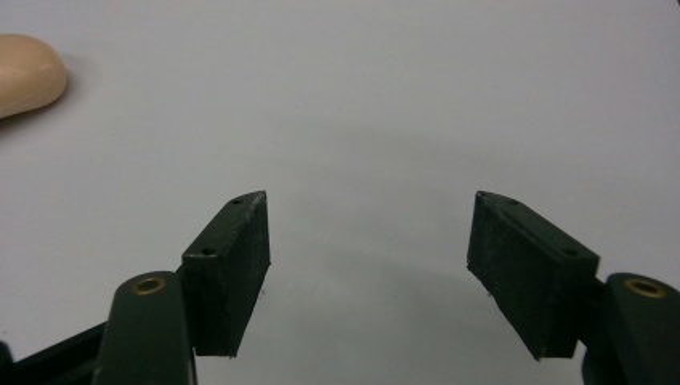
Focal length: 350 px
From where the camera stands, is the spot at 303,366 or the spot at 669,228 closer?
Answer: The spot at 303,366
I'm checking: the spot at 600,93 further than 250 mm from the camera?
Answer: No
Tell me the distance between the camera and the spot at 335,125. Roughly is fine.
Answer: 171 mm
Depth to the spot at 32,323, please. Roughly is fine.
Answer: 120 mm
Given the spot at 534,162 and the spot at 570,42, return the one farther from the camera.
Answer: The spot at 570,42
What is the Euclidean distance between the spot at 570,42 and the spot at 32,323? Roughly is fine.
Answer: 292 mm
